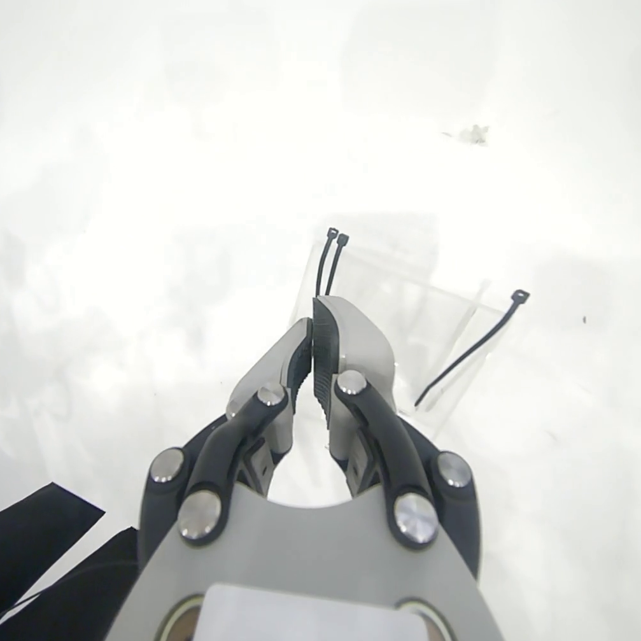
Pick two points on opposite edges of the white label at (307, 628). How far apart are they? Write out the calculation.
True span ≈ 3.6 cm
Edges: (197, 628), (425, 628)
Span in pixels = 425 - 197 = 228 px
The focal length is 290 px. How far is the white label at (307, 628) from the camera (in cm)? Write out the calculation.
Distance = focal length · true span / span in pixels = 290 · 3.6 / 228 = 4.6 cm
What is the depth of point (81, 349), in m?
0.276
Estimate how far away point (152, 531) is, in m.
0.060
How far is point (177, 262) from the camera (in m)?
0.215
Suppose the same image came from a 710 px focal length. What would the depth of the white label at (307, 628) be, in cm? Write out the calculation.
Distance = focal length · true span / span in pixels = 710 · 3.6 / 228 = 11.2 cm
